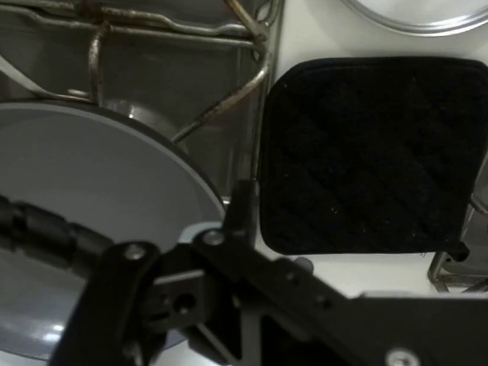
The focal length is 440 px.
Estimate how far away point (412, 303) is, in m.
0.094
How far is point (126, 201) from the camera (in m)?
0.290
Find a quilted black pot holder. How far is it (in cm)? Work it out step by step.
Pixel: (378, 145)
Endpoints: (260, 155), (482, 155)
Size in the image = 482 − 260 = 222 px
Actual size ≈ 16.9 cm
Depth = focal length × actual size / size in the image = 440 × 16.9 / 222 = 33.5 cm
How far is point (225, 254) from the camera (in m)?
0.109
